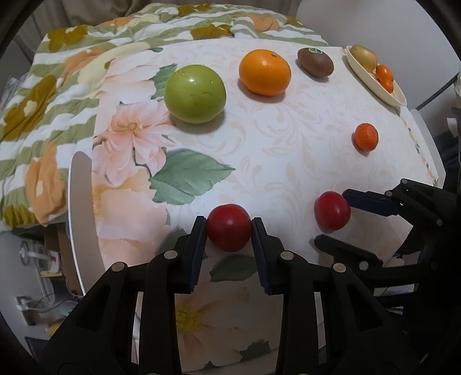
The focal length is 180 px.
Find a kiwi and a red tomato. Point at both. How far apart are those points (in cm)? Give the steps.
Kiwi: at (316, 61), depth ~ 19.6 cm
Red tomato: at (228, 223), depth ~ 10.6 cm
Difference across the image ~ 23.3 cm
Depth difference = 19.6 - 10.6 = 9.0 cm
Distance = sqrt(difference across the image**2 + depth difference**2) = sqrt(23.3**2 + 9.0**2) = 25.0 cm
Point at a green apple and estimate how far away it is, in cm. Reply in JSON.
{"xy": [194, 90], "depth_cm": 12.5}
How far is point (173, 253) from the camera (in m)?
0.077
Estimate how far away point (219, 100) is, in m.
0.139
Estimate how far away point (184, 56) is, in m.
0.204
